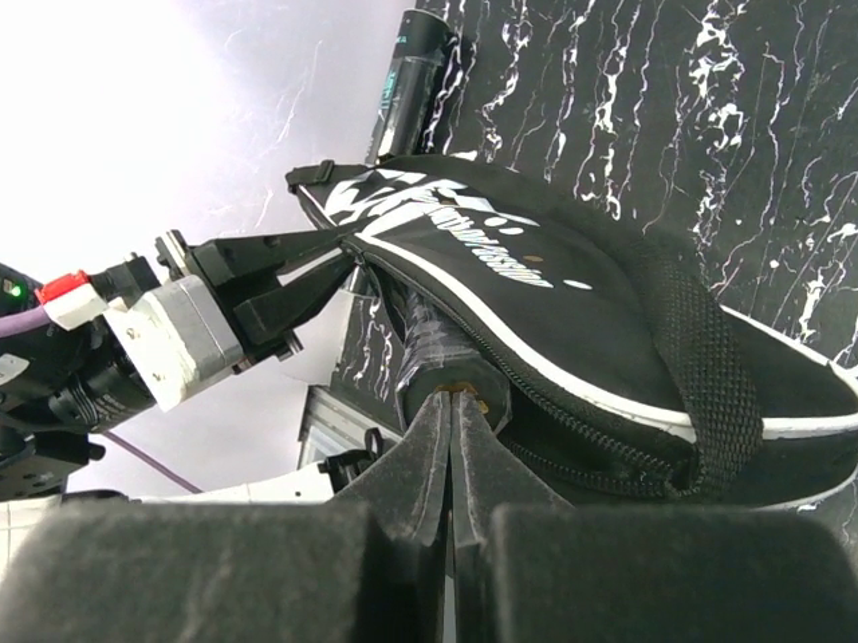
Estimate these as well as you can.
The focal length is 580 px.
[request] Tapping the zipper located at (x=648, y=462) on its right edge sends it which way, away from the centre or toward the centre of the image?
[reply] toward the centre
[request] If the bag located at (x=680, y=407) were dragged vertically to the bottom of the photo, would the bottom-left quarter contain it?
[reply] no
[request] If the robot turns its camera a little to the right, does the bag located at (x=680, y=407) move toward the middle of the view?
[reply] yes
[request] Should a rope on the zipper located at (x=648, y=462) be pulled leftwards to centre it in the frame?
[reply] yes
